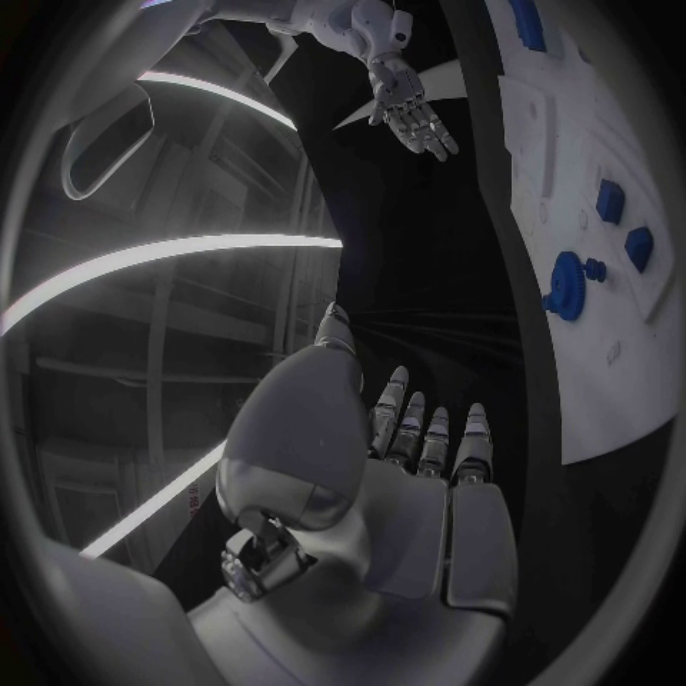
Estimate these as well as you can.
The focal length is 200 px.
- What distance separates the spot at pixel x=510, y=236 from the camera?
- 269 mm
